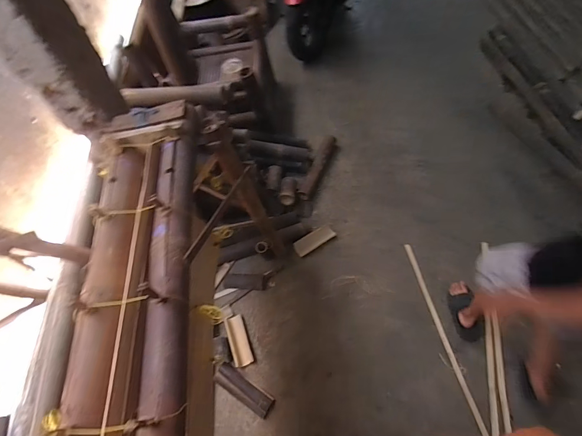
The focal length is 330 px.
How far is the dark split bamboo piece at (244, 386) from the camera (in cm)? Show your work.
Endpoints: (215, 366), (270, 410)
Real size ≈ 28.9 cm
Size in the image = √((270 − 215)² + (410 − 366)²) = 70 px
Distance = focal length × real size ÷ size in the image = 330 × 28.9 ÷ 70 = 136.2 cm
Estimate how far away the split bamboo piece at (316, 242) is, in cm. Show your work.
Endpoints: (295, 252), (332, 229)
Real size ≈ 21.4 cm
Size in the image = √((332 − 295)² + (252 − 229)²) = 44 px
Distance = focal length × real size ÷ size in the image = 330 × 21.4 ÷ 44 = 160.5 cm
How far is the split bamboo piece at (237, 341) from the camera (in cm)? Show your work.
Endpoints: (231, 315), (246, 366)
Real size ≈ 23.0 cm
Size in the image = √((246 − 231)² + (366 − 315)²) = 53 px
Distance = focal length × real size ÷ size in the image = 330 × 23.0 ÷ 53 = 143.2 cm
